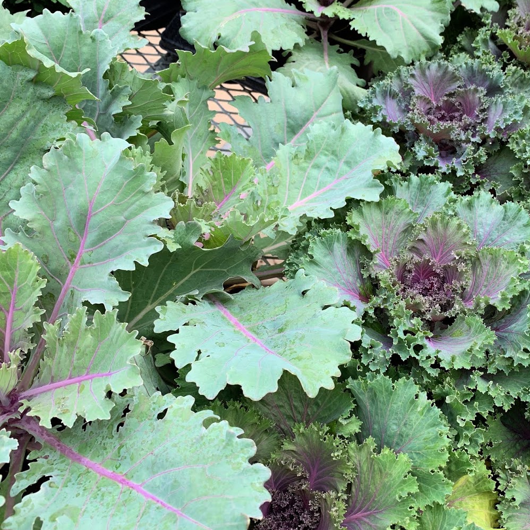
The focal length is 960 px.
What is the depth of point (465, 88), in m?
1.216
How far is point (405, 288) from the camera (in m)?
1.032
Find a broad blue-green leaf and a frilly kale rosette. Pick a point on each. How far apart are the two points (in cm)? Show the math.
Broad blue-green leaf: at (140, 499), depth ≈ 80.3 cm
Frilly kale rosette: at (440, 274), depth ≈ 104.1 cm
Difference across the image ≈ 32.7 cm
Depth difference = 104.1 - 80.3 = 23.8 cm
Straight-line distance = sqrt(difference across the image^2 + depth difference^2) = sqrt(32.7^2 + 23.8^2) = 40.4 cm
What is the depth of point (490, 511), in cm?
96.4
